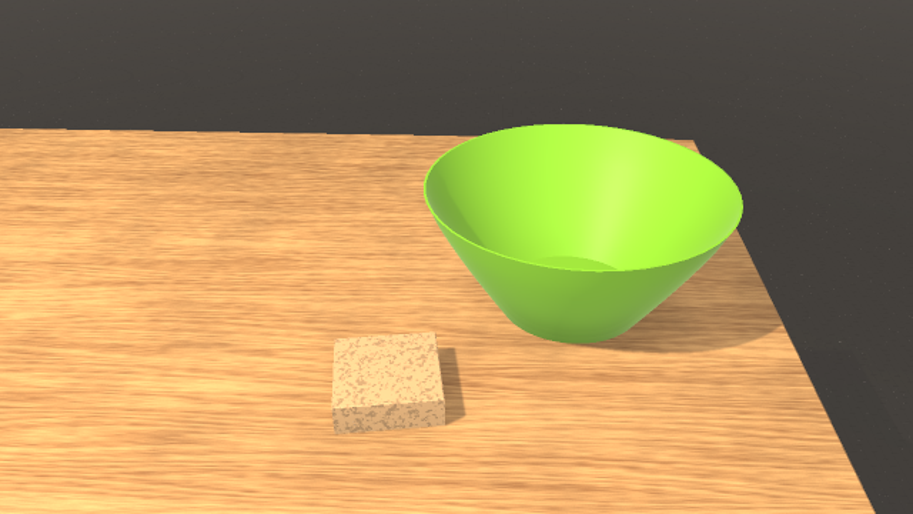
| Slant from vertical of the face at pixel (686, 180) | 27° |
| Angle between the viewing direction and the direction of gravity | 58° |
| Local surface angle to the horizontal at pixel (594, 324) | 58° |
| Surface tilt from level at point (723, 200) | 66° |
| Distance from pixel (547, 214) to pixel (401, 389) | 24.9 cm |
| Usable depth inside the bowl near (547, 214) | 10.3 cm |
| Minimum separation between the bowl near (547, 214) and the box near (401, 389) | 5.0 cm |
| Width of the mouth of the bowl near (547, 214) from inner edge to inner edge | 23.7 cm |
